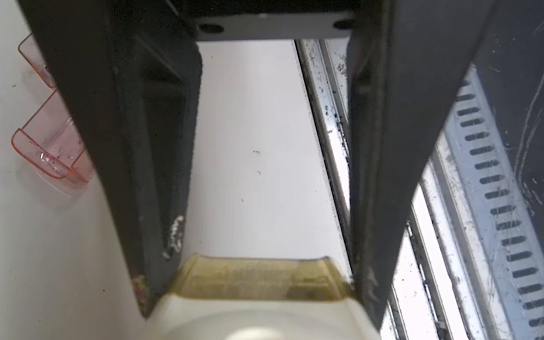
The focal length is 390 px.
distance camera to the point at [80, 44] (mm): 81
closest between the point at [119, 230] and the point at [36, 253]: point at [119, 230]
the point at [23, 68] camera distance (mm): 345
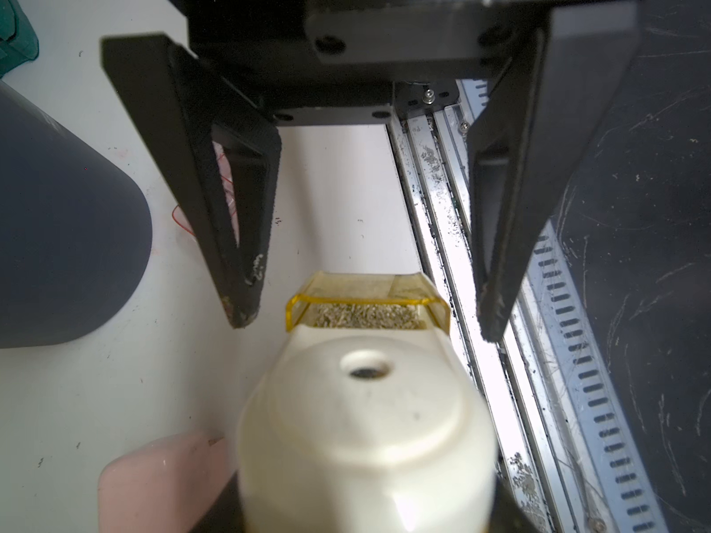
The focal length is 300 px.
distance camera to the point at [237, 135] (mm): 96
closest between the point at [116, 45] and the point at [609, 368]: point at [116, 45]
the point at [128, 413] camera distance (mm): 289
